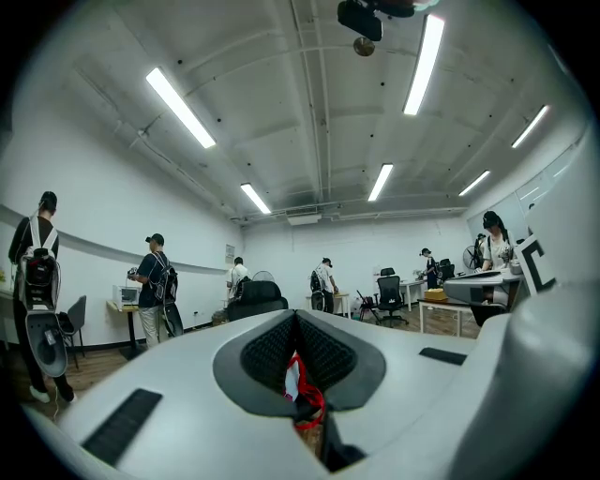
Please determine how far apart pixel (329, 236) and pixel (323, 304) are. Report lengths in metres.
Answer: 2.27
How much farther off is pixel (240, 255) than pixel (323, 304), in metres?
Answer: 1.99
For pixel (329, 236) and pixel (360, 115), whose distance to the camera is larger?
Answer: pixel (329, 236)
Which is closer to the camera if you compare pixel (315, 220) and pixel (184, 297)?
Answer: pixel (184, 297)
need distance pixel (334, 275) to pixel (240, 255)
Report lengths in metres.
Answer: 3.13
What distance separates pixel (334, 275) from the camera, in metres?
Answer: 4.04
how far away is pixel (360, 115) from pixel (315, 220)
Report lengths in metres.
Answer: 2.94
